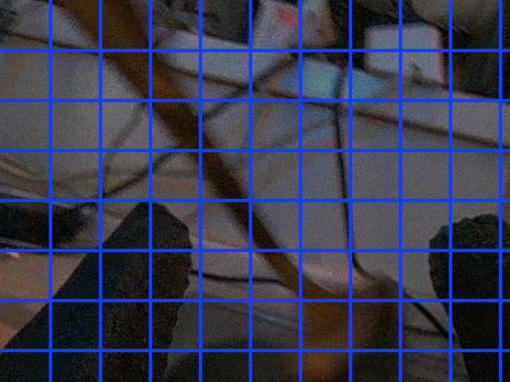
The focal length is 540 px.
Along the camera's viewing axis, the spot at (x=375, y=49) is 19.0 inches out.
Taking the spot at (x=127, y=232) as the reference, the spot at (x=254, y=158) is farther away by 17.4 inches.
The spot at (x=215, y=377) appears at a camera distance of 16.0 inches.
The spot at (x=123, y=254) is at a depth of 3.2 inches.
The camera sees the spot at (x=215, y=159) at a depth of 4.2 inches.
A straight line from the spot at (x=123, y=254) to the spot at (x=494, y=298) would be 2.3 inches long.
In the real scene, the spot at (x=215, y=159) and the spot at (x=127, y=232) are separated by 1.0 inches, point to point.
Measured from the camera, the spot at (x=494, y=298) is 3.2 inches away.
